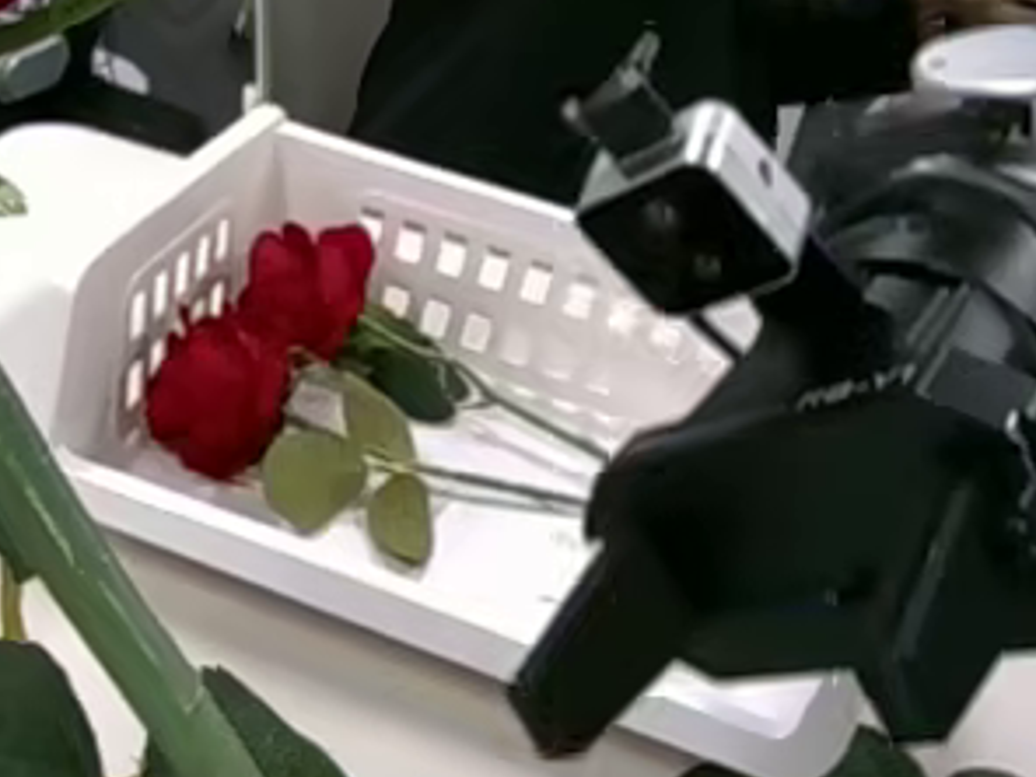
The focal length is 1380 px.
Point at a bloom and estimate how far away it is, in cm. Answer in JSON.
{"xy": [295, 292], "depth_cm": 69.6}
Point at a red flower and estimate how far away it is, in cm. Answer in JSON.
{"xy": [222, 400], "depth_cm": 63.2}
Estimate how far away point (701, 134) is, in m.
0.313
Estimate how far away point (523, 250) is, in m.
0.761
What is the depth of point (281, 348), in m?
0.666
